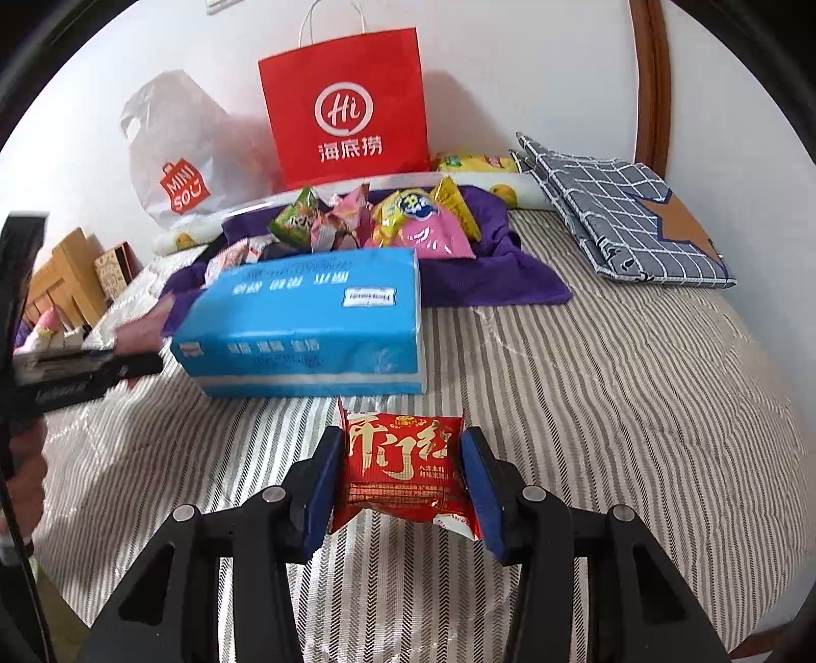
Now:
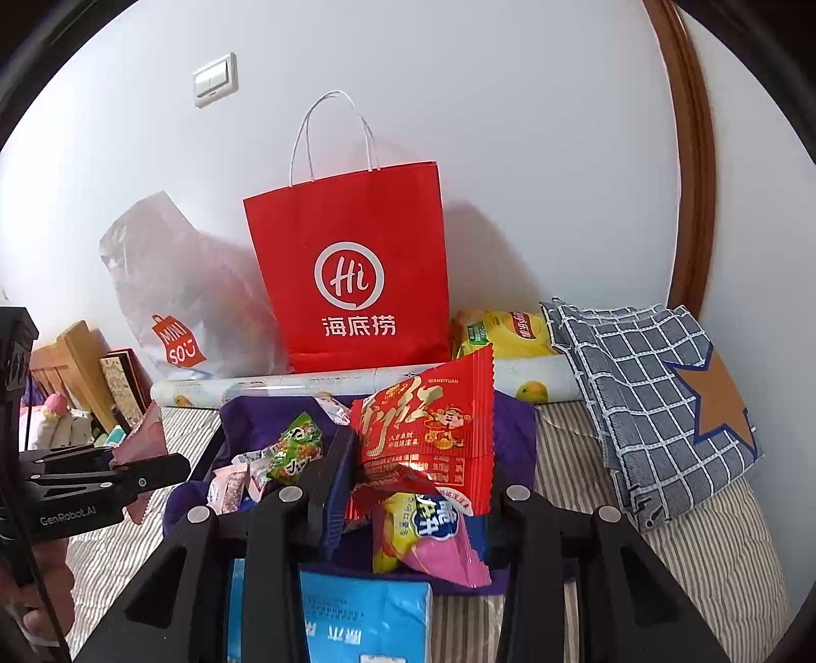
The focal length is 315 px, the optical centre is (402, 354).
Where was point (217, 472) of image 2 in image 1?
[217, 254]
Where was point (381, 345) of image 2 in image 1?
[369, 162]
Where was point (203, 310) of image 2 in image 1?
[213, 150]
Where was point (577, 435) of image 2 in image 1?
[547, 227]
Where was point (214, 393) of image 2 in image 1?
[216, 220]
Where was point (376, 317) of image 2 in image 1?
[365, 139]
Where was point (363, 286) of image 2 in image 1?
[355, 115]
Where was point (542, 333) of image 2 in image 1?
[511, 166]
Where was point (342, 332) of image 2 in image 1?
[335, 156]
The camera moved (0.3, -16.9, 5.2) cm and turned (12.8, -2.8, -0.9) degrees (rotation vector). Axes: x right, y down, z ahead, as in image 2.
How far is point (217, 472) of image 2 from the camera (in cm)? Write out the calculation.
In image 1: (217, 254)
Lens distortion: too large to triangulate
Depth ≈ 27.3 cm
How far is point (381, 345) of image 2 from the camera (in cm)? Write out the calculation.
In image 1: (369, 162)
Lens distortion: too large to triangulate
Depth ≈ 39.1 cm
